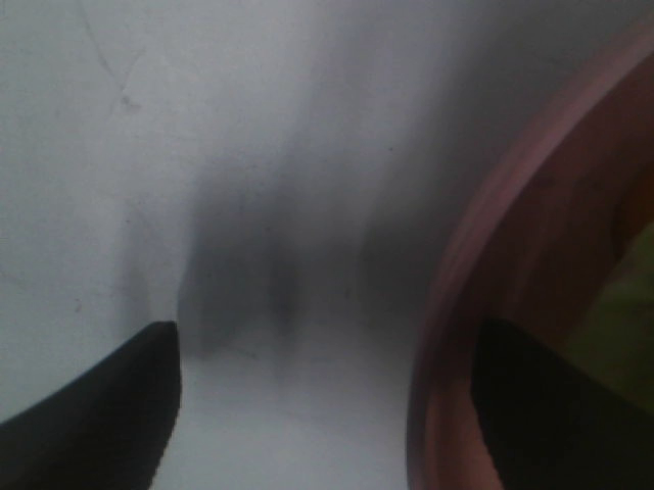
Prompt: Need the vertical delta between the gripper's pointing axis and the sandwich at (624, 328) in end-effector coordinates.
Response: I'd say 15 millimetres up.

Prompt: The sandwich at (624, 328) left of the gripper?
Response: no

